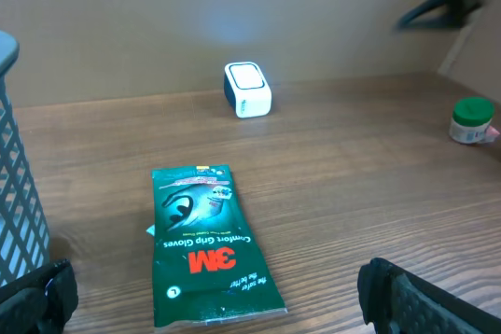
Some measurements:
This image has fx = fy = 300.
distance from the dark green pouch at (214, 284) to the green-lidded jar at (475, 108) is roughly 69.7 centimeters
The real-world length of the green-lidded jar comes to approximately 10.6 centimeters.
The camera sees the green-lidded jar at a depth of 65.7 centimeters.
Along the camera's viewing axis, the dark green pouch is 33.8 centimeters out.
